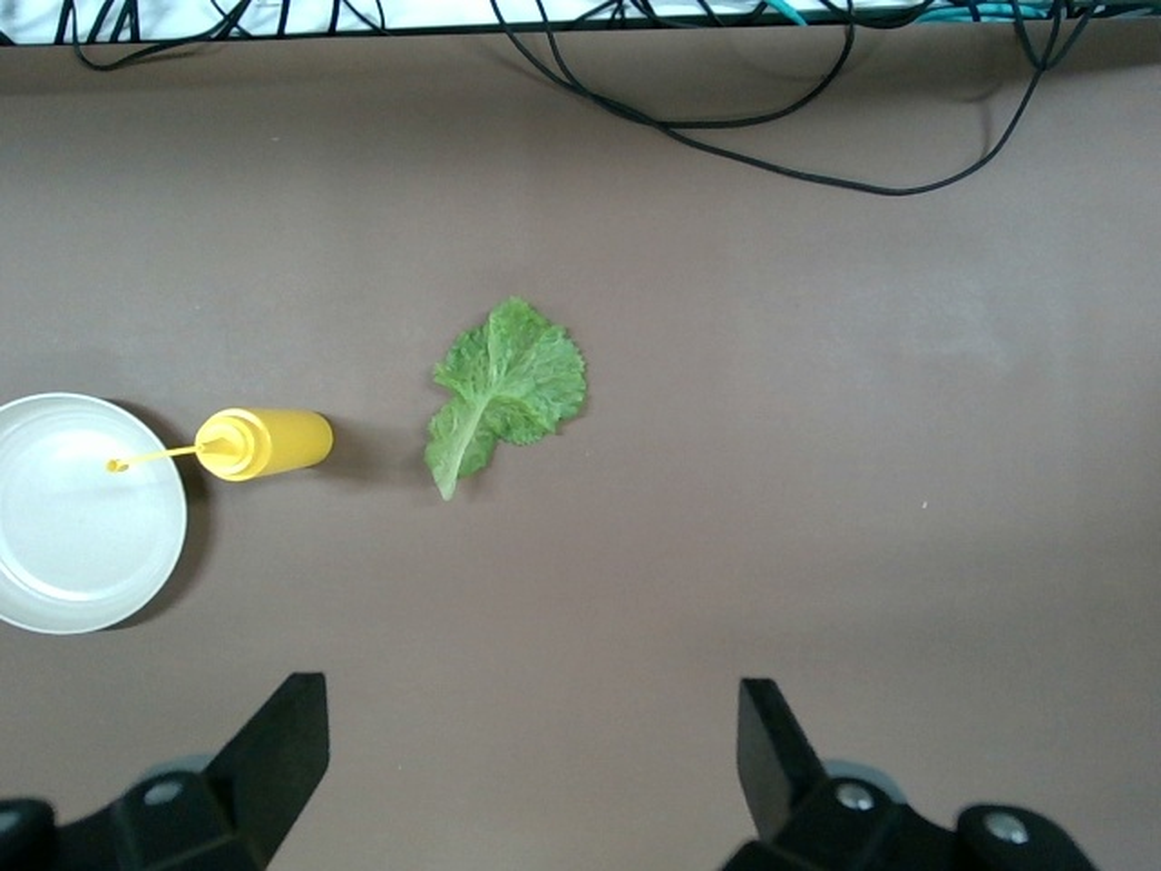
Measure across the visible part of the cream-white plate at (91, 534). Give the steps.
True span ≈ 19.2 cm
Opposite edges: (93, 398), (93, 630)
Span in the image = 630 − 398 = 232 px
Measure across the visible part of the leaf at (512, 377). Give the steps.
True span ≈ 14.0 cm
Opposite edges: (429, 430), (570, 341)
Span in the image = √((570 − 429)² + (430 − 341)²) = 167 px
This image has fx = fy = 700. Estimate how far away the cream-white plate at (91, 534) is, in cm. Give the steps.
Distance from the camera = focal length × true span ÷ span in the image = 700 × 19.2 ÷ 232 = 57.9 cm
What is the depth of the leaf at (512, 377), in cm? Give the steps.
Distance from the camera = focal length × true span ÷ span in the image = 700 × 14.0 ÷ 167 = 58.7 cm
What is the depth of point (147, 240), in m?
0.591
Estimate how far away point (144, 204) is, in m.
0.590
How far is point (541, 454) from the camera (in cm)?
60.7
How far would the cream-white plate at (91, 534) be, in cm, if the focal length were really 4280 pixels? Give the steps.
Distance from the camera = focal length × true span ÷ span in the image = 4280 × 19.2 ÷ 232 = 354.2 cm
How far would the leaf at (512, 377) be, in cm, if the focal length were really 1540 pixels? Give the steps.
Distance from the camera = focal length × true span ÷ span in the image = 1540 × 14.0 ÷ 167 = 129.1 cm
